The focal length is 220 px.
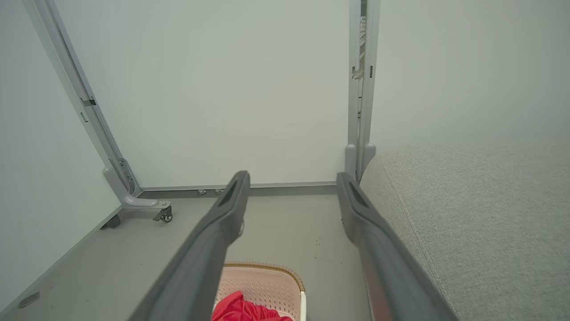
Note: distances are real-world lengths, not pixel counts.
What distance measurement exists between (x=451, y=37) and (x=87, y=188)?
1.268m

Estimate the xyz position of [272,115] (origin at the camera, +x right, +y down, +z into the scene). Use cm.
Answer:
(-4.0, -15.8, 77.7)

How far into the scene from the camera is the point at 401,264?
0.207 feet

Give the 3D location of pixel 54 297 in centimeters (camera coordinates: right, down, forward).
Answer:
(-71.2, 42.7, 63.3)

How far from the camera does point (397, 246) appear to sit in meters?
0.069

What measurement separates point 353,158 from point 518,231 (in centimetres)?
56.2

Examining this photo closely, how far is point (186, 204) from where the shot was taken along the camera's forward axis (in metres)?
0.979

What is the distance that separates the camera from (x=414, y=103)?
0.699 metres

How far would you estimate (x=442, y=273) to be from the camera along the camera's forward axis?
0.244m

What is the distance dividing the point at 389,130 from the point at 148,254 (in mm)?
940

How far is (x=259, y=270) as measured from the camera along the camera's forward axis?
48.6 cm

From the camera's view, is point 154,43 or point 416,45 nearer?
point 416,45

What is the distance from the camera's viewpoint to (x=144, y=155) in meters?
0.916

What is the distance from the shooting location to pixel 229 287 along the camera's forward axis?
519 millimetres

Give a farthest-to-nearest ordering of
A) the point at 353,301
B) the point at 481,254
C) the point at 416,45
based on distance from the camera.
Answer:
the point at 416,45 → the point at 353,301 → the point at 481,254

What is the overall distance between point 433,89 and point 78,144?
118.6 cm

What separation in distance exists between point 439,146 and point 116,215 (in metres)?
1.169

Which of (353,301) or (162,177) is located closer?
(353,301)

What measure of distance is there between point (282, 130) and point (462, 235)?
2.009 feet

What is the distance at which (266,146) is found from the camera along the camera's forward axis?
0.834 meters

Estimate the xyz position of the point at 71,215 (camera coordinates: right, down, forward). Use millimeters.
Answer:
(-704, 185, 698)

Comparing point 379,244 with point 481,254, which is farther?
point 481,254

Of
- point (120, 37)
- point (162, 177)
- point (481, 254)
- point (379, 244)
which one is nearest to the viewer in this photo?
point (379, 244)
